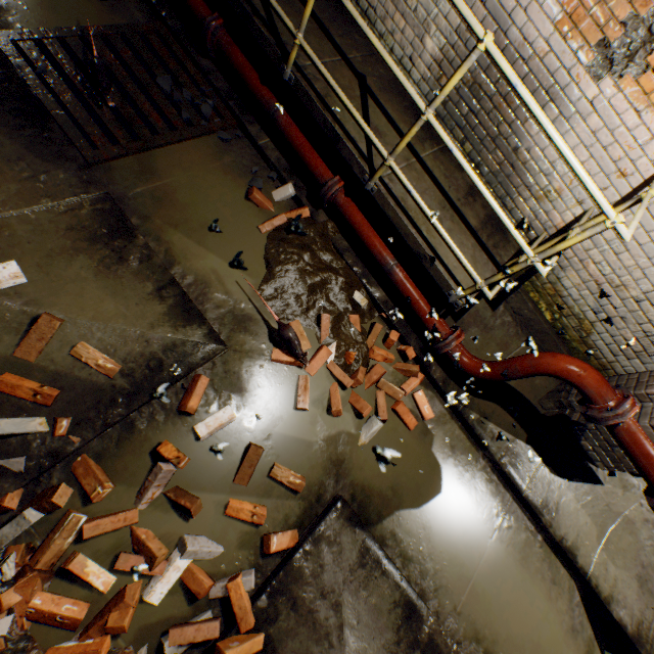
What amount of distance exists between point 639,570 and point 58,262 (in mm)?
7129

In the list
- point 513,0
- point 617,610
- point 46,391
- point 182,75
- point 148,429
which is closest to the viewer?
point 46,391

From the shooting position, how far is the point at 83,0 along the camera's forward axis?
3.37 meters

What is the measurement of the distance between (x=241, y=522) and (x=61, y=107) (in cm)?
394

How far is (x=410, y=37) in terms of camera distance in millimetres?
3385

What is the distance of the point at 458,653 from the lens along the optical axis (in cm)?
291

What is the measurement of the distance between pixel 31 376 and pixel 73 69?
2915 millimetres

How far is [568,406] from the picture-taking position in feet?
12.7

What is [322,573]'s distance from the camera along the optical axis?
2615mm

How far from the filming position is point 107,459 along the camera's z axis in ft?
7.74

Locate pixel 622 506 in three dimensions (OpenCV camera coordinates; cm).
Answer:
(376, 228, 416)

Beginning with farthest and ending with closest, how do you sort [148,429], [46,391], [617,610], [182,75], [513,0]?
[617,610]
[182,75]
[513,0]
[148,429]
[46,391]

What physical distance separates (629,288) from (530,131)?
1835 millimetres

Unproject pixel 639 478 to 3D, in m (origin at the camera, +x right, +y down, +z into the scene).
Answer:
(4.05, 1.97, 4.24)

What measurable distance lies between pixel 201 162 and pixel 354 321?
230cm

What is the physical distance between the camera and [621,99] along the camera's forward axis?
2609 millimetres

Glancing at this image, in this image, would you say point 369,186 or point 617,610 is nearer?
point 369,186

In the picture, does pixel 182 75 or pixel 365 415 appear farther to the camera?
pixel 182 75

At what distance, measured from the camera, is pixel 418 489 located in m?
3.36

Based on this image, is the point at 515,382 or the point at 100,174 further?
the point at 515,382

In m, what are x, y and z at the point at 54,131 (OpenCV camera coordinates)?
(-2.29, -1.64, 2.75)

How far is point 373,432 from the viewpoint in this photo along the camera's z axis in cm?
325

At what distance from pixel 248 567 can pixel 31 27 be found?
5.17 metres
